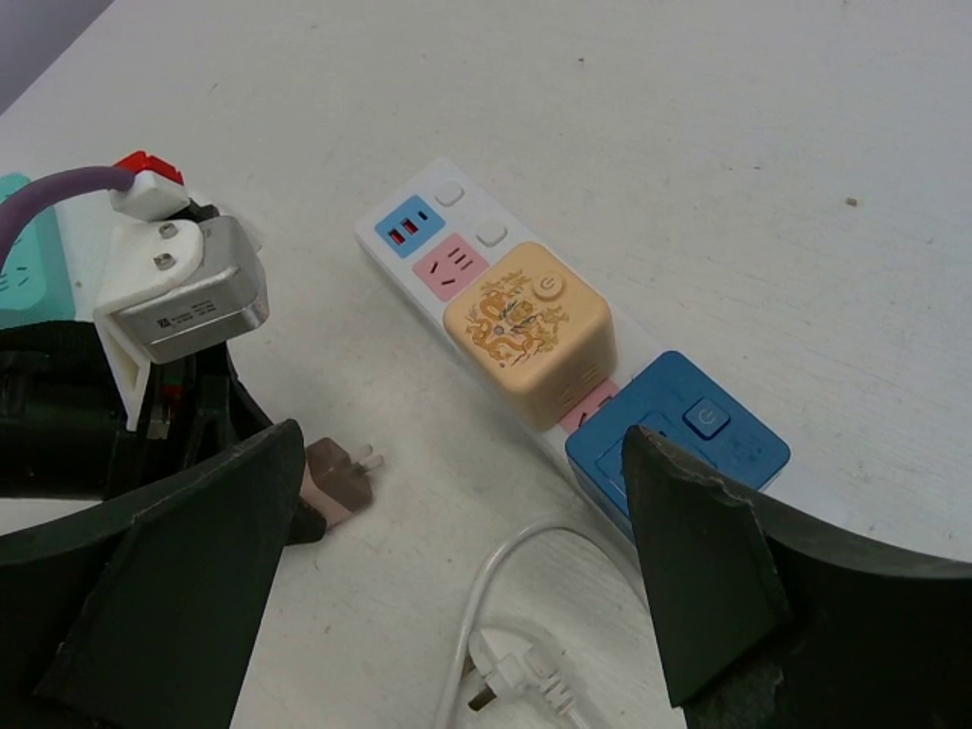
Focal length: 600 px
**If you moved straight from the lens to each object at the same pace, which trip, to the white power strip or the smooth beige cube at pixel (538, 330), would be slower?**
the white power strip

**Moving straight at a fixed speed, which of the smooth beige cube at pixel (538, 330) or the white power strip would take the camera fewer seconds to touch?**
the smooth beige cube

